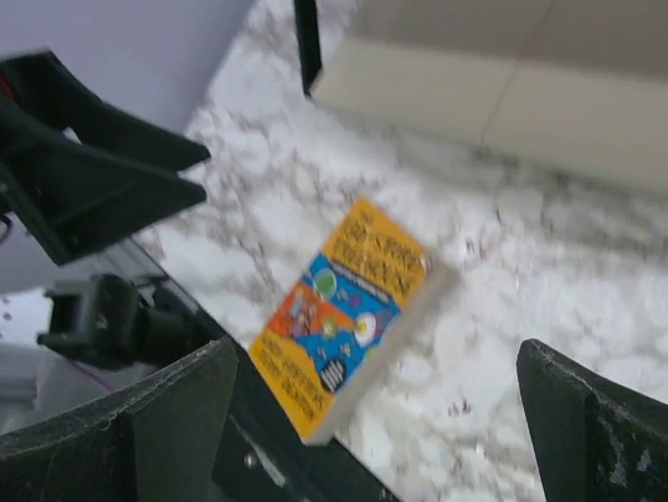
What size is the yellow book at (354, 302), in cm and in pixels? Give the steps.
Actual size ≈ 19.7 cm
Endpoints: (282, 405), (405, 231)
Size in pixels = √((405 − 282)² + (405 − 231)²) = 213 px
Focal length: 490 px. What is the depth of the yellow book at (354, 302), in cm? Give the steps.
Depth = focal length × actual size / size in pixels = 490 × 19.7 / 213 = 45.3 cm
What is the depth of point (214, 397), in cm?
13.1
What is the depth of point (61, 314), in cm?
46.4
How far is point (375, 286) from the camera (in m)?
0.430
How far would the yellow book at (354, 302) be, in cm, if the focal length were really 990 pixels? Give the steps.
Depth = focal length × actual size / size in pixels = 990 × 19.7 / 213 = 91.6 cm
